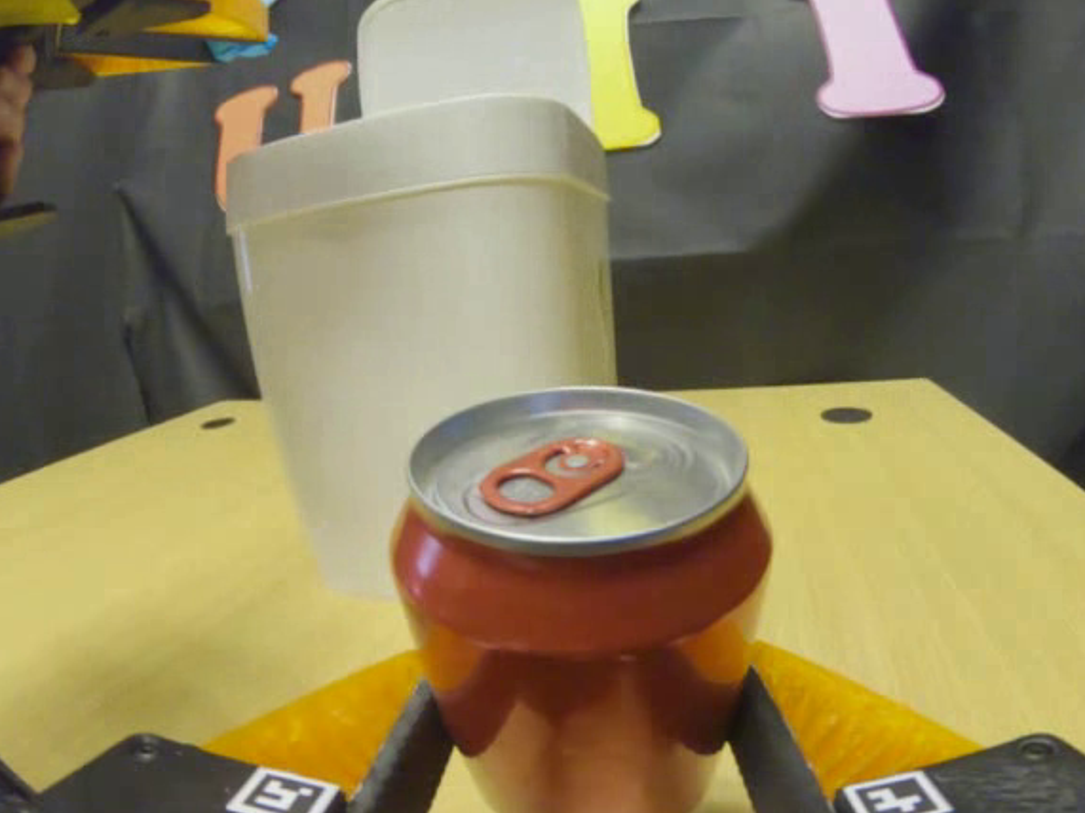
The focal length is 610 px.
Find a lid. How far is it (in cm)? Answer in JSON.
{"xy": [561, 472], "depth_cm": 9.5}
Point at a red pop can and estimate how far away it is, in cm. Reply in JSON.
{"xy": [578, 557], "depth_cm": 8.0}
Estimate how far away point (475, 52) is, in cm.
40.9
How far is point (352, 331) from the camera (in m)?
0.288
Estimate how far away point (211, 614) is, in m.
0.304
